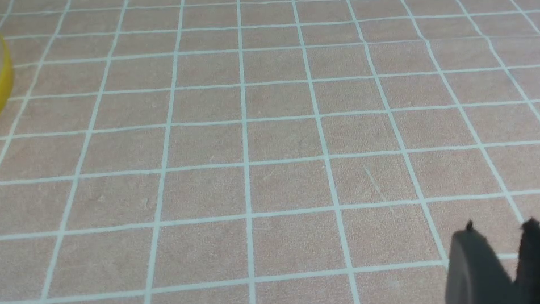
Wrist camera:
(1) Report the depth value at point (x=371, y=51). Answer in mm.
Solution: 394 millimeters
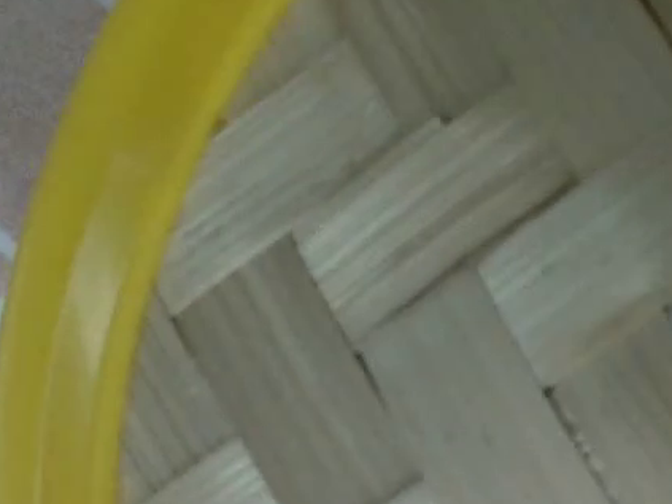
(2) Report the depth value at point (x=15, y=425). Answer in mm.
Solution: 161 millimeters
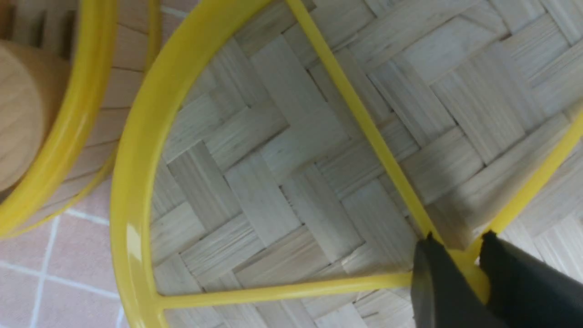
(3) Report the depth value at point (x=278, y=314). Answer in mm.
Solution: 147 millimeters
